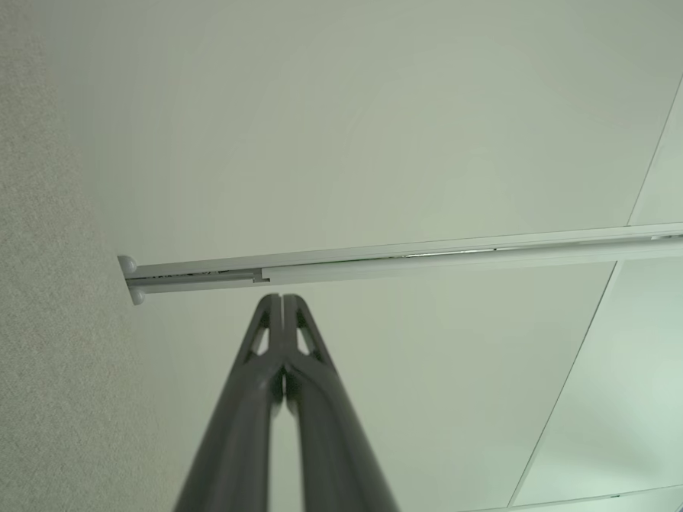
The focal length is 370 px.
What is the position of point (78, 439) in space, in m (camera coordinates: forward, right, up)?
(0.233, -0.186, -0.132)

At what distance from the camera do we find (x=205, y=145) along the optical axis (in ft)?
2.08

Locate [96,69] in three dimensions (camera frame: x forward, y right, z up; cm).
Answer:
(54.8, -38.4, 29.8)

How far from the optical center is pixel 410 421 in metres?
0.96

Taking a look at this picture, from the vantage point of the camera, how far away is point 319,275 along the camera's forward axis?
78.3 cm

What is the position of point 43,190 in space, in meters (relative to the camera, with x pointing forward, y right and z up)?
(0.236, -0.208, 0.047)

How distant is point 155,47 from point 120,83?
0.08 metres

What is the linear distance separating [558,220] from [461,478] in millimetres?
793

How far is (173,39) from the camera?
0.56 meters

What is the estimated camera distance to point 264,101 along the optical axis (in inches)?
24.51

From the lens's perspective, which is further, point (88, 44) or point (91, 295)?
point (88, 44)

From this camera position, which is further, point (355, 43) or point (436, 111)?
point (436, 111)

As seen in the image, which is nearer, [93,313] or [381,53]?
[93,313]

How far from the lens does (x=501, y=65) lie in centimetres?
61.6

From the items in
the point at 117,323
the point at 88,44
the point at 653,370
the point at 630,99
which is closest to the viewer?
the point at 117,323

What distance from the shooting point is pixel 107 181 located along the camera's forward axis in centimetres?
62.1

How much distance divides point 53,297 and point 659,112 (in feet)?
2.91

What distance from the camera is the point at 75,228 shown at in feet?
0.90

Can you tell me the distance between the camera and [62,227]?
25.5 cm

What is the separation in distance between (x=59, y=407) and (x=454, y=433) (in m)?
0.99

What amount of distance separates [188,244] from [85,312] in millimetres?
452

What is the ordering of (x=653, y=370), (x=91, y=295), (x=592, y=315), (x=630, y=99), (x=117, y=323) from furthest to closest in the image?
(x=653, y=370), (x=592, y=315), (x=630, y=99), (x=117, y=323), (x=91, y=295)

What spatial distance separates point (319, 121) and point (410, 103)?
0.16m
